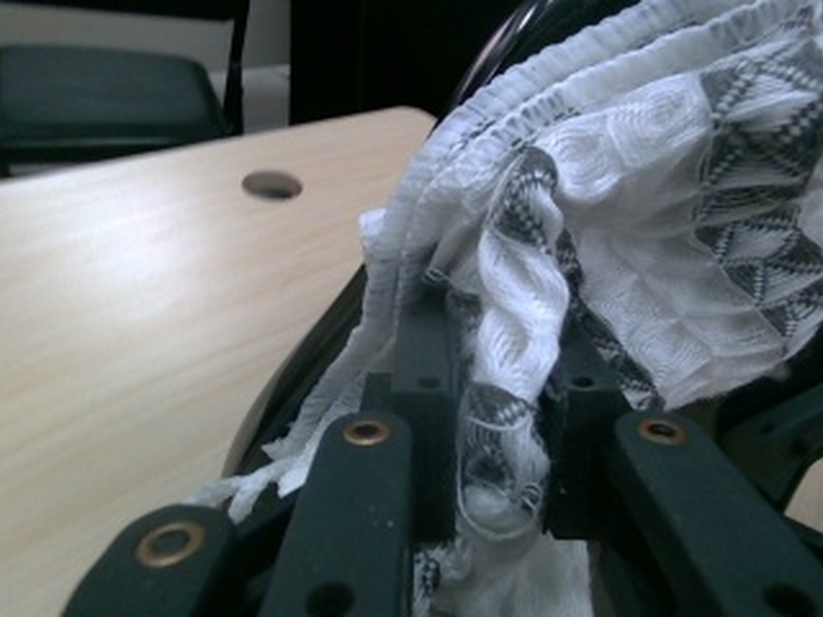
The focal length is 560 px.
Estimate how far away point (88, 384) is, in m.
0.291
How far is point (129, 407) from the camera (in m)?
0.286
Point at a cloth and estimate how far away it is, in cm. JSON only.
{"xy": [623, 199], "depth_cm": 8.9}
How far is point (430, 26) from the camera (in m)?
1.377
